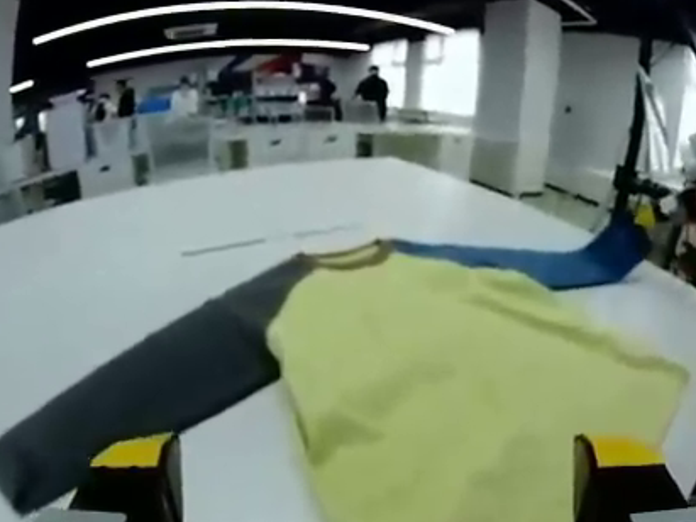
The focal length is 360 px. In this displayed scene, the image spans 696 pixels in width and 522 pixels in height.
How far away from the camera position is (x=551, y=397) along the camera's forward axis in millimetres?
239

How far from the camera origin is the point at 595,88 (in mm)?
3348

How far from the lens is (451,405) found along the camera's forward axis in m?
0.240

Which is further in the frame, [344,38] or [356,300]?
[344,38]

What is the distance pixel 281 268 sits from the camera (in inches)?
17.39

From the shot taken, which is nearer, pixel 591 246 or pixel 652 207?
pixel 652 207

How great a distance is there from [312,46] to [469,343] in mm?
6735

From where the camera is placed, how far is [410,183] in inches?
35.15

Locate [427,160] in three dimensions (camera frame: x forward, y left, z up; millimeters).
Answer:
(3020, -684, 892)

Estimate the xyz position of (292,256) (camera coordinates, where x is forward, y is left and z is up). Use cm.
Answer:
(47.1, 7.4, 0.6)

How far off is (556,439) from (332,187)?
2.374 feet

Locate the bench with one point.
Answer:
(39,297)

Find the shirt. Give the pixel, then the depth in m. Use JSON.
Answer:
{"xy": [463, 399], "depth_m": 0.245}

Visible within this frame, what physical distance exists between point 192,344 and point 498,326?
297 mm

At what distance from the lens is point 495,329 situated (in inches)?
12.79

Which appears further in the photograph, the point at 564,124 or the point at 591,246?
the point at 564,124

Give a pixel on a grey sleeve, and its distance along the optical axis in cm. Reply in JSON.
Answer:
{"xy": [143, 390], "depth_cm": 24.9}

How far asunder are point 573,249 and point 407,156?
8.854ft

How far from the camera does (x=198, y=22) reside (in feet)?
14.785

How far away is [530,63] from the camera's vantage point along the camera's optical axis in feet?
10.692
